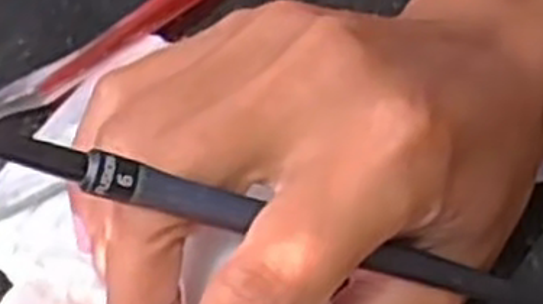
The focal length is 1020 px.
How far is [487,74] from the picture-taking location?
249mm

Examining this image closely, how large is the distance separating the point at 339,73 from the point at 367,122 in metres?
0.013

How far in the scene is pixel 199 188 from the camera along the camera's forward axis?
203 mm

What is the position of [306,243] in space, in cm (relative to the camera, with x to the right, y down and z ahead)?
(0.7, 1.8, 19.8)

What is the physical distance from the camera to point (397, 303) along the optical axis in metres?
0.231

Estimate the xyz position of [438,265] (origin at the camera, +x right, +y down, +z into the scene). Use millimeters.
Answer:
(37, 25, 231)

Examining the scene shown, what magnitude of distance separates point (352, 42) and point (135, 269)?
0.066 metres

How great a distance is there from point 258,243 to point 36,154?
46 millimetres

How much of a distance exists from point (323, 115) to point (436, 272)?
48mm

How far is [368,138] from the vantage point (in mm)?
205

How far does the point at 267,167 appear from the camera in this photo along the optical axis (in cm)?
21.3

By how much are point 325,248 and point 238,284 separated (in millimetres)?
18

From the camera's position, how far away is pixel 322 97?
21.2 cm

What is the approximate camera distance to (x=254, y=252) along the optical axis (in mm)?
197

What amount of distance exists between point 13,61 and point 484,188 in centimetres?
20.3

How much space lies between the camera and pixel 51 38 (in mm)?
375

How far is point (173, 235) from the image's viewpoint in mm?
208

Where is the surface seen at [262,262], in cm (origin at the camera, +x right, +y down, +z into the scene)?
(-0.2, 2.1, 19.6)
